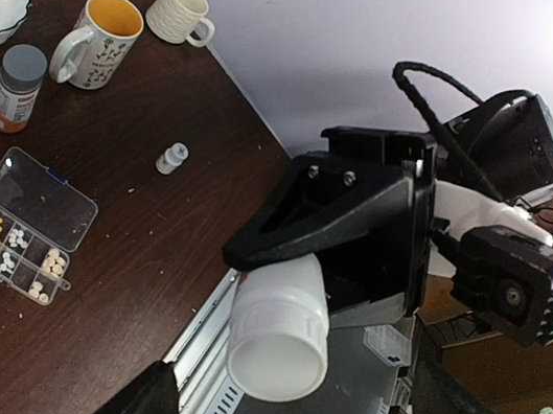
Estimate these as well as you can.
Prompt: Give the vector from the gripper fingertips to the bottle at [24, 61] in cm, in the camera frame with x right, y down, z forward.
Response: [-28.0, -19.9, 17.9]

